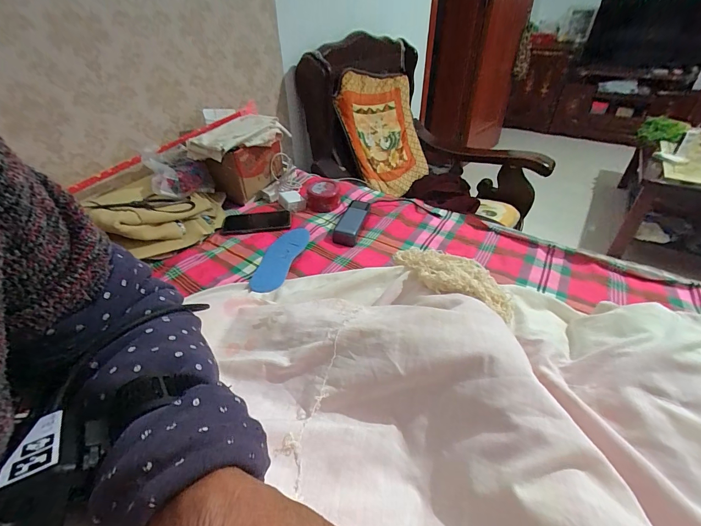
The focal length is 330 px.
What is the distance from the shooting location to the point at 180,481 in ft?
0.486

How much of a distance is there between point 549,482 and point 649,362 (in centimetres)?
26.0

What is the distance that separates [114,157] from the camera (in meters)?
0.788

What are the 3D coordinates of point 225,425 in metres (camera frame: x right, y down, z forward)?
(-0.067, 0.087, 0.175)

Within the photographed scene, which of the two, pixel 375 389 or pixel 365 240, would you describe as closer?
pixel 375 389

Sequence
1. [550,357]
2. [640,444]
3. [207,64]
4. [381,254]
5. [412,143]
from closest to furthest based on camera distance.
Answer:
[640,444], [550,357], [381,254], [207,64], [412,143]

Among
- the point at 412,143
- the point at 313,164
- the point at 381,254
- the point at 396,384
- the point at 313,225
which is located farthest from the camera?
the point at 412,143

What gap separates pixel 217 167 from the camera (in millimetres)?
857

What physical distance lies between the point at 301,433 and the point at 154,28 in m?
0.935

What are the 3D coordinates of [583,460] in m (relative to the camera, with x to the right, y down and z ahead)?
(0.200, 0.169, 0.280)

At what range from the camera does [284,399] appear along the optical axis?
0.340 m

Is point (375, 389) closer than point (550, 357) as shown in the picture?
Yes

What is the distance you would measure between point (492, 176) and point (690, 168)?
1.083 m

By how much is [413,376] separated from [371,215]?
562 mm

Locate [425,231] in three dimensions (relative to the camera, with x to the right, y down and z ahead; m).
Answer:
(0.182, -0.076, 0.790)

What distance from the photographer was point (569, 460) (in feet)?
0.907

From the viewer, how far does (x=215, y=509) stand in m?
0.134

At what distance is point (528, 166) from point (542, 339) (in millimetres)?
1155

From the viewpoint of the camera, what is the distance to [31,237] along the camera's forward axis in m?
0.184

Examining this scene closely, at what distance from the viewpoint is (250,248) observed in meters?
0.721

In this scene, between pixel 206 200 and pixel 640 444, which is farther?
pixel 206 200

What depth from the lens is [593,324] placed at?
486 mm

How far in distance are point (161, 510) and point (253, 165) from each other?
84.8cm
